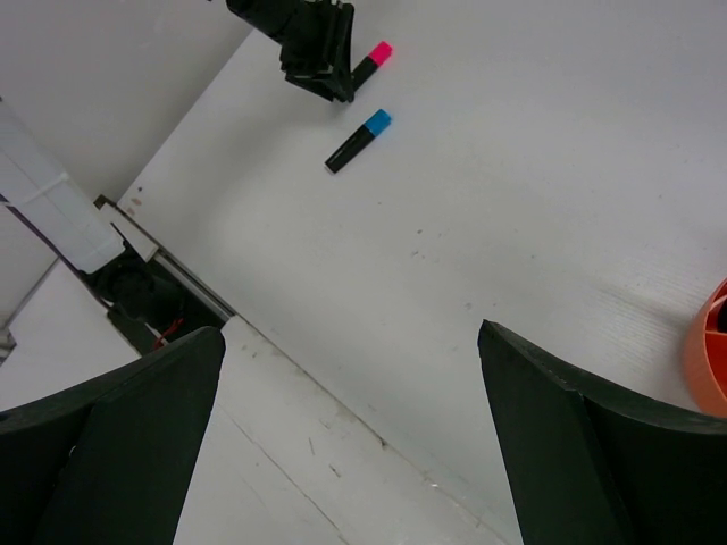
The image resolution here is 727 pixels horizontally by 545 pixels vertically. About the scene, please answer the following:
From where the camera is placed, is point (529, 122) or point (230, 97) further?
point (230, 97)

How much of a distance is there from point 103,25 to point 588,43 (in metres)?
0.690

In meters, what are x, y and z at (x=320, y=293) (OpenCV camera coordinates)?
(-0.054, 0.021, 0.541)

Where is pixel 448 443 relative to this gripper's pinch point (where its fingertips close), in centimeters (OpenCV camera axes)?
(8.3, 13.9, 27.3)

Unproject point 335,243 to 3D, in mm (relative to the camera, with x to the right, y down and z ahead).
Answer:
(-37, -40, 560)

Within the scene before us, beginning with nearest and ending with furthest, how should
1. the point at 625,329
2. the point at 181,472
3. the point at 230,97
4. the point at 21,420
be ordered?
the point at 21,420
the point at 181,472
the point at 625,329
the point at 230,97

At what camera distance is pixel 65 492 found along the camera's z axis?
73 mm

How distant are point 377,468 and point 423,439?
0.053 meters

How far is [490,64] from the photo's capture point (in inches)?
22.33

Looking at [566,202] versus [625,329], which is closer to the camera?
[625,329]

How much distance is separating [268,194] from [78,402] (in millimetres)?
578

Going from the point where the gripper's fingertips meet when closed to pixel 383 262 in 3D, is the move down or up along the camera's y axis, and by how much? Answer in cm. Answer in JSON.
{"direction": "up", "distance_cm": 3.4}

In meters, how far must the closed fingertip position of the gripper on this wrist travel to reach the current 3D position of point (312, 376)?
0.371

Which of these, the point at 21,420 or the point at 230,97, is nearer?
the point at 21,420

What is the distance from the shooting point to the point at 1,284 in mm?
749

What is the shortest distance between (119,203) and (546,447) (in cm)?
84.1

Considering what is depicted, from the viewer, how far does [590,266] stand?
430 mm

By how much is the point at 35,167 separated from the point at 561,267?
19.85 inches

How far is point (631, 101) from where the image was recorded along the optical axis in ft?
1.555

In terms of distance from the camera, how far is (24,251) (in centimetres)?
75.1

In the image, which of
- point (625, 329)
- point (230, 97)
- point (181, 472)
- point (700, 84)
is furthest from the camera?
point (230, 97)

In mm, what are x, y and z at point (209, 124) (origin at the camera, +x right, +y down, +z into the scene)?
(-264, -256, 755)

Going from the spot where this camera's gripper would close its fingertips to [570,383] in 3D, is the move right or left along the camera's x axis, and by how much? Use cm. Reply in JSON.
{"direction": "right", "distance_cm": 4.7}

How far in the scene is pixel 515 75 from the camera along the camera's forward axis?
0.545 m

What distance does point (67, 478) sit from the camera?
73mm

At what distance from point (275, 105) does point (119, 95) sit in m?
0.271

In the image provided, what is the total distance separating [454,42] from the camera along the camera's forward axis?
60.4 cm
